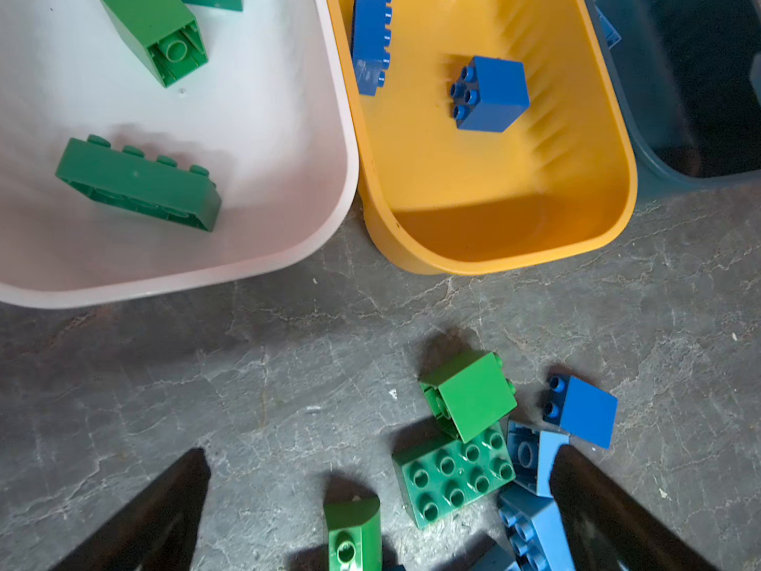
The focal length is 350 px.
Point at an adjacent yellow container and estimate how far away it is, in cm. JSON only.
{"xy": [474, 201], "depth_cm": 24.8}
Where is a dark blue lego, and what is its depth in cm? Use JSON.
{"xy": [488, 94], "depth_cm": 22.7}
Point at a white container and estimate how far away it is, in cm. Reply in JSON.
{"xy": [18, 72], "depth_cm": 18.2}
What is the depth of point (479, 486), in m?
0.20
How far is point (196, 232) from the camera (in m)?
0.20
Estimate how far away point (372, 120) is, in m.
0.24
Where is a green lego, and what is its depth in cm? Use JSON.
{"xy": [153, 20], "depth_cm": 18.4}
